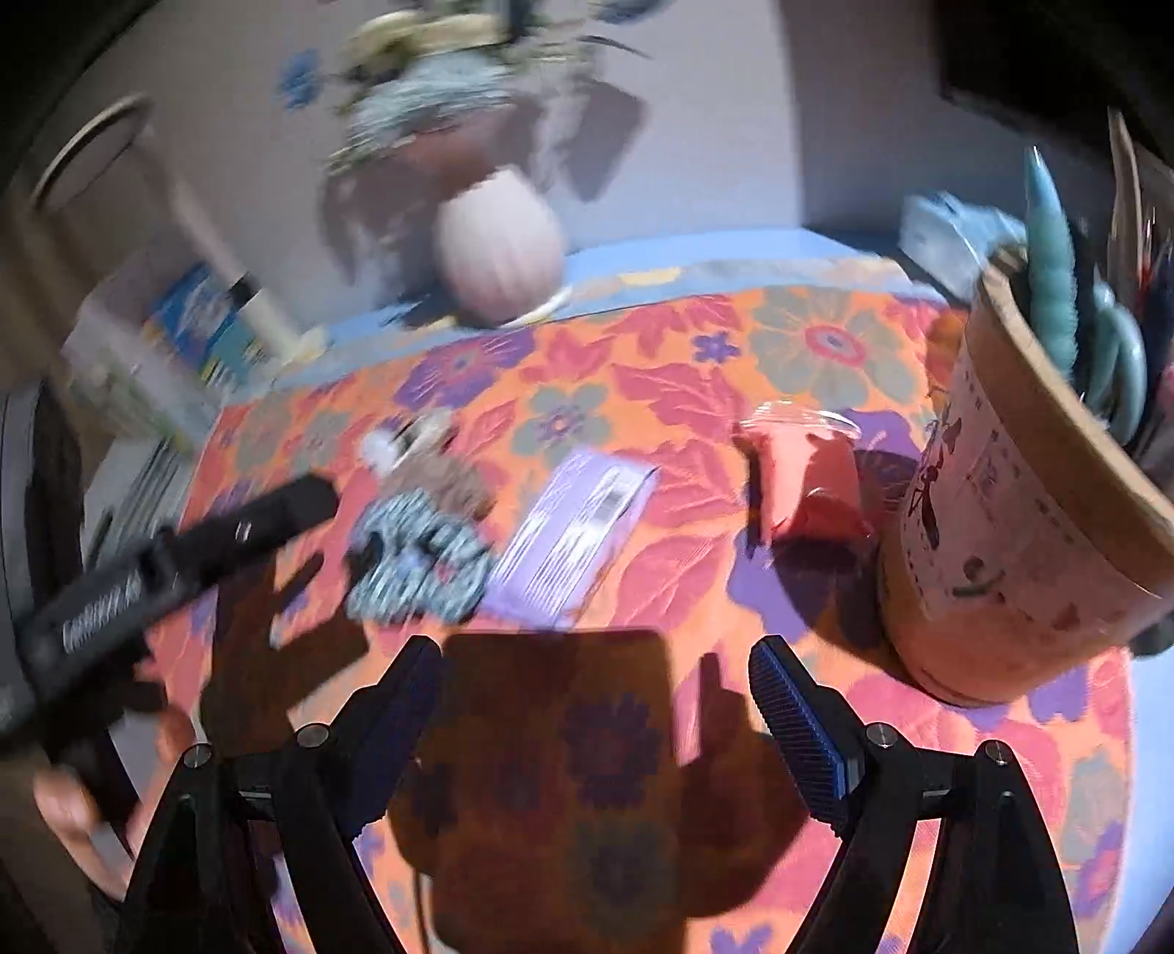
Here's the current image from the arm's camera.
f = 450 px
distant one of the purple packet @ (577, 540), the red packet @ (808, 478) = The purple packet.
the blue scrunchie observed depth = 18.5 cm.
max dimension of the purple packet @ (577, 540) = 8.2 cm.
